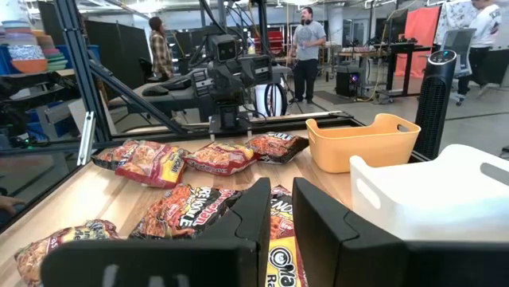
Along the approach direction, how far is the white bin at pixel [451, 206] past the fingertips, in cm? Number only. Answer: 13.5
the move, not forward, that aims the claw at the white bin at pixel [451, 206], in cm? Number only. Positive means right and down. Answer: (19.3, 9.9)
